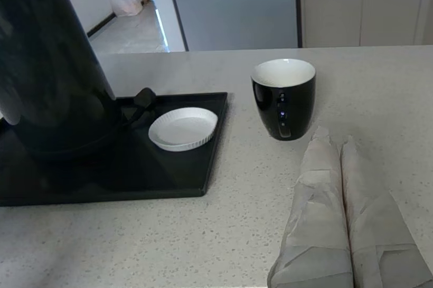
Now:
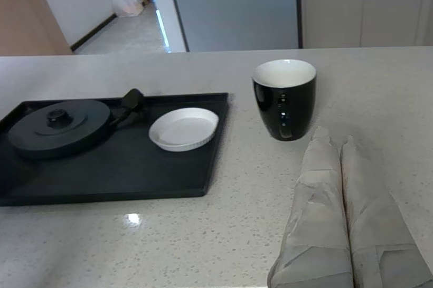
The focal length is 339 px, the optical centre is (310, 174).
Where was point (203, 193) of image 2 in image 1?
[202, 193]
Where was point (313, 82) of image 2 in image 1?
[312, 81]
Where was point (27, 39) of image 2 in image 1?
hidden
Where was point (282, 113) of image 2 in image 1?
[281, 113]
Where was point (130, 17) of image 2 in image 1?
[129, 16]
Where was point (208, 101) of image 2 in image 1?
[207, 101]
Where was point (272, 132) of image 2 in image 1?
[271, 132]
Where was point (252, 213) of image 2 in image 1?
[251, 213]
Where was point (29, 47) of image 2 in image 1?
hidden
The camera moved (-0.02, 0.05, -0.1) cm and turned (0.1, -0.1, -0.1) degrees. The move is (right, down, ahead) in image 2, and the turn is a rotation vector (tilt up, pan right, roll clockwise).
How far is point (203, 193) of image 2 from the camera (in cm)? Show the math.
Match in image 1: (202, 193)
Lens distortion: small
Corrected for the turn = (202, 193) rotated by (-0.1, 0.1, 0.1) degrees = (203, 193)
Disparity in x = 203 - 203 = 0 px, too small to triangulate
Estimated depth ~ 41.5 cm
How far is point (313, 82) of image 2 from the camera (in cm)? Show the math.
Match in image 1: (312, 81)
Lens distortion: small
Corrected for the turn = (312, 81) rotated by (-0.1, 0.1, 0.1) degrees = (313, 82)
Disparity in x = 313 - 313 = 0 px, too small to triangulate
Estimated depth ~ 46.7 cm
